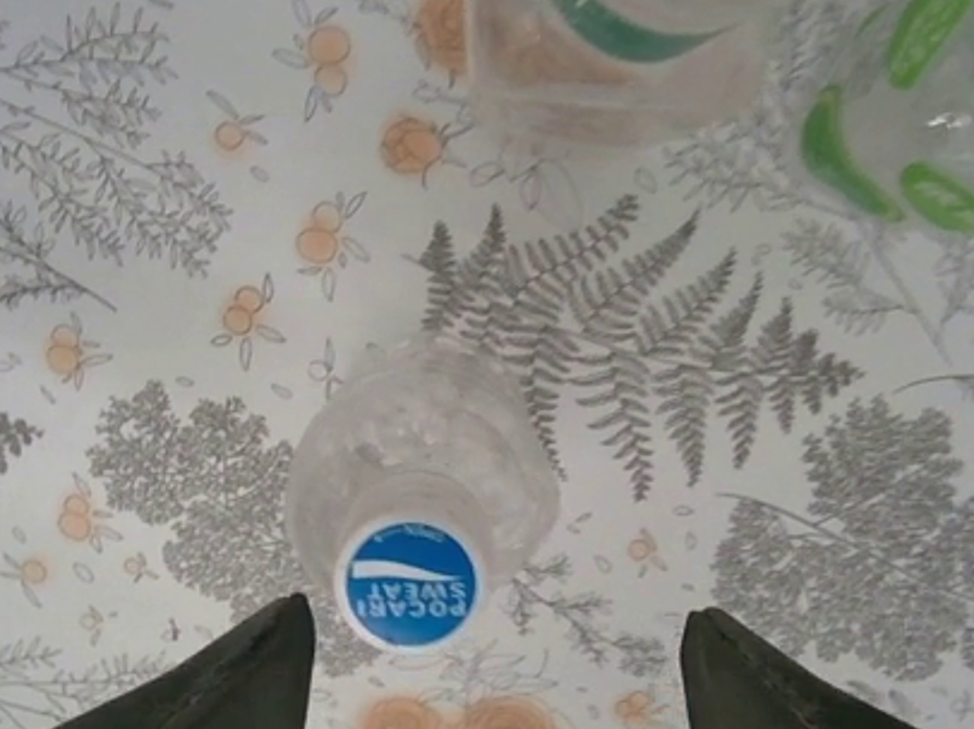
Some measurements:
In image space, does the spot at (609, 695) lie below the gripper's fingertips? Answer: Yes.
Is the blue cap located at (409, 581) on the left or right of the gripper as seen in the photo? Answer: Looks like left.
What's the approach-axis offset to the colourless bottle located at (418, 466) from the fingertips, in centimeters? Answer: About 5.0 centimeters, forward only.
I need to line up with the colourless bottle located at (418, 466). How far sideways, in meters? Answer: Probably 0.017 meters to the left.
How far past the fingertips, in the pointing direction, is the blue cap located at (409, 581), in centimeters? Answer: I'd say 1.8 centimeters.
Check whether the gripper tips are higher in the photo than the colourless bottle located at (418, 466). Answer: No.
